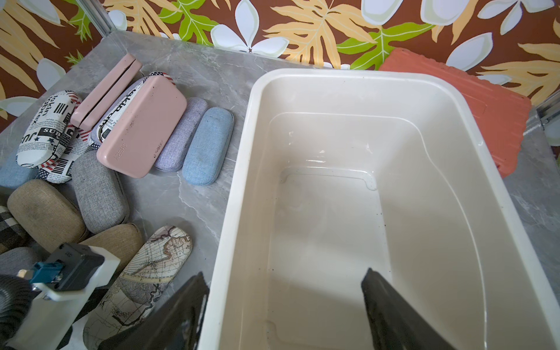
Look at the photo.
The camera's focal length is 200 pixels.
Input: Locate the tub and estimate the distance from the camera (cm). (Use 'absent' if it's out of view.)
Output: (348, 74), 21.5 centimetres
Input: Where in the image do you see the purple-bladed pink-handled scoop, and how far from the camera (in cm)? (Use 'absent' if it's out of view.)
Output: absent
